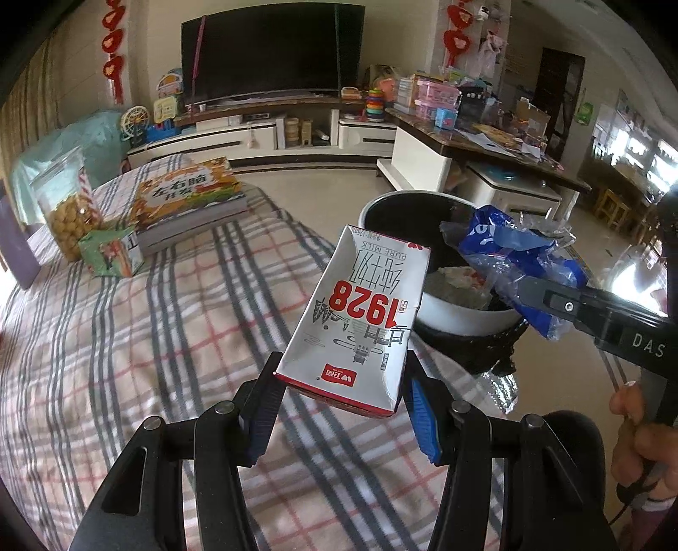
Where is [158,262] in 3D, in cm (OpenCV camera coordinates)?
(-19.1, -2.9, 21.9)

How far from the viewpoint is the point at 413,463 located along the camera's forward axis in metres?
0.124

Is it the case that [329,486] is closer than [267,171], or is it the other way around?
[329,486]

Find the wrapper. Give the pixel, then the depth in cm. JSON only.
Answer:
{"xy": [513, 250], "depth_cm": 13.4}

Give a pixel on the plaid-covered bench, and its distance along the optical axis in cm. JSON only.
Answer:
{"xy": [127, 339], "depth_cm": 15.9}

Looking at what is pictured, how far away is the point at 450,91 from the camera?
0.843 metres

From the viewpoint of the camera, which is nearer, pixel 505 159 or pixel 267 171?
pixel 505 159

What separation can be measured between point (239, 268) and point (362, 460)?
17.5cm

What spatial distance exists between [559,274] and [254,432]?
0.175 m

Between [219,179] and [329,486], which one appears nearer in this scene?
[329,486]

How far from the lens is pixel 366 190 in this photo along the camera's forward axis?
1373 mm

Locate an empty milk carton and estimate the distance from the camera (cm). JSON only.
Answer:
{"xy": [360, 314], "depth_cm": 10.7}

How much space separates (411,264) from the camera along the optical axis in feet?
0.387

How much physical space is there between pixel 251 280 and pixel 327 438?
133 millimetres

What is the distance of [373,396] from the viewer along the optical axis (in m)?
0.087

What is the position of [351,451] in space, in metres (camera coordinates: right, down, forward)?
(0.005, 0.092, 0.129)

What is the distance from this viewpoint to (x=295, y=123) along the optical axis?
4.540 ft

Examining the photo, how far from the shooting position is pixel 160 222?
0.755 ft

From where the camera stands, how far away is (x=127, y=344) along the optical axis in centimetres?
15.6

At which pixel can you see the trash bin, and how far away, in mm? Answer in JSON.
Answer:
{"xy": [462, 316], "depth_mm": 174}

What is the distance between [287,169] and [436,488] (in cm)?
172.1
